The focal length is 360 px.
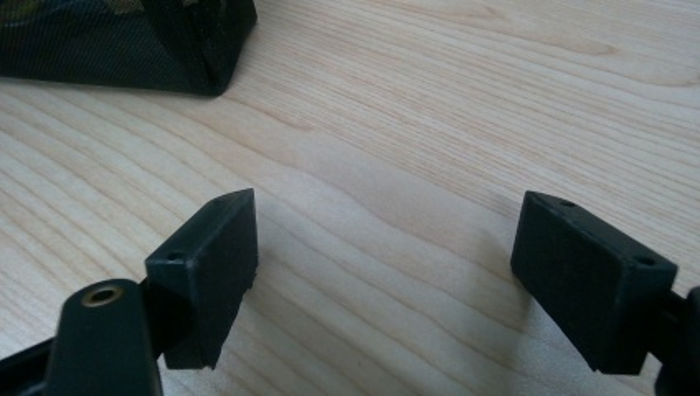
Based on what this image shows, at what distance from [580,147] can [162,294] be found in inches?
5.09

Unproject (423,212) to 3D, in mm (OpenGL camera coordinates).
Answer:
(23, -4, -109)

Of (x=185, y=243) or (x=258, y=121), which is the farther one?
(x=258, y=121)

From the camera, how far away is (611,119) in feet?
0.411

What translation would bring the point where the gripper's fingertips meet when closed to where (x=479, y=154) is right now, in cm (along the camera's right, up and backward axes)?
(3.5, 2.3, -0.7)

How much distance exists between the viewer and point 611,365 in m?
0.061

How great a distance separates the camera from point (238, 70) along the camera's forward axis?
13.9 centimetres

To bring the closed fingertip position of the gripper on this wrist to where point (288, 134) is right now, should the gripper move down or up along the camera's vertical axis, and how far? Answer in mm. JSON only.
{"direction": "up", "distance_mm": 30}

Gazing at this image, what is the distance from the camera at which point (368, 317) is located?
0.095 metres

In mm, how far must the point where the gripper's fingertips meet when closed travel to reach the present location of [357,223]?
8

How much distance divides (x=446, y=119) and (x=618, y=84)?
0.069 meters

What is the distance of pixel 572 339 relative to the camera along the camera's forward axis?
2.69 inches

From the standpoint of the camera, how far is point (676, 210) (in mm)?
108

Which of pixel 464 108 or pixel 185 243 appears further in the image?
pixel 464 108

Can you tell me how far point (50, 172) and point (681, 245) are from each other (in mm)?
197

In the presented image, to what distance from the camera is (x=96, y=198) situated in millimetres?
112

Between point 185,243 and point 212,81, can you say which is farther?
point 212,81

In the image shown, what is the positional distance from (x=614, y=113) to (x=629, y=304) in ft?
0.319

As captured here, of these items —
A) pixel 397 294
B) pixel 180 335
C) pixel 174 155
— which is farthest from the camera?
pixel 174 155

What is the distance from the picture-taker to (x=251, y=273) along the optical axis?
9.6cm

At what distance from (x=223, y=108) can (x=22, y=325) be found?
8.6cm

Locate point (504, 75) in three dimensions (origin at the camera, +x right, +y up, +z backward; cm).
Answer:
(5.9, 4.7, -13.6)

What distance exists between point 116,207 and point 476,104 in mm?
125

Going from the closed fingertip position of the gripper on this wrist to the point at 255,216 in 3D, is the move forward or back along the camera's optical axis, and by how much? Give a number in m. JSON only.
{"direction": "back", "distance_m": 0.023}

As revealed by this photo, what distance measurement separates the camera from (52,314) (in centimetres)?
9.6

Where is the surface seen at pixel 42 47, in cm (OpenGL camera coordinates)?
(-10.4, 5.2, -12.1)

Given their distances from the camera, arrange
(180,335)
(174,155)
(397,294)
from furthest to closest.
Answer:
(174,155) > (397,294) > (180,335)
